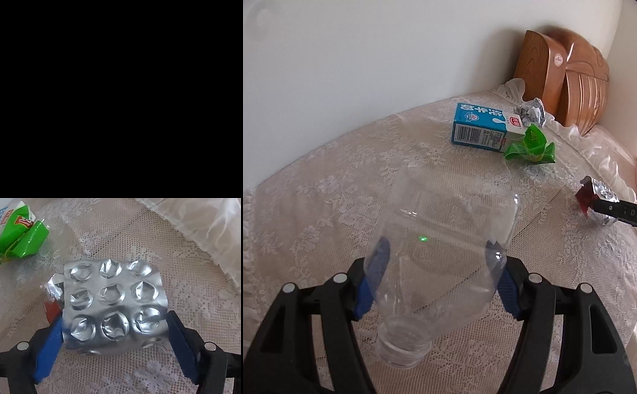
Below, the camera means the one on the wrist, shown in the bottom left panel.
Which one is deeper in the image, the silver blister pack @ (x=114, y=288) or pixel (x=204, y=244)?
pixel (x=204, y=244)
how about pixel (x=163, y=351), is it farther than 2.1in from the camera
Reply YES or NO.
YES.
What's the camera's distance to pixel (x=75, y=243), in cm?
17.3
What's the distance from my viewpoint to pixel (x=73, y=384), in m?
0.133
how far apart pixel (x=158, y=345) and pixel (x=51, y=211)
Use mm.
223
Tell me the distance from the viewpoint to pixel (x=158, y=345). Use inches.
5.1
